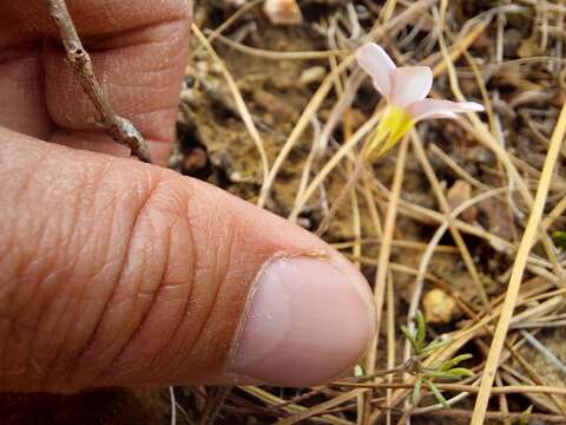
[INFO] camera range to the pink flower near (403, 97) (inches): 5.5
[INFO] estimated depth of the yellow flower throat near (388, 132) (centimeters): 14.5
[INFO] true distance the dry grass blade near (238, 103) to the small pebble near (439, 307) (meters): 0.047
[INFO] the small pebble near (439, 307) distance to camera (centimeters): 16.4
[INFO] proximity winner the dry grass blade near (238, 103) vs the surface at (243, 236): surface at (243, 236)
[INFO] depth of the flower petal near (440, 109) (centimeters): 13.6
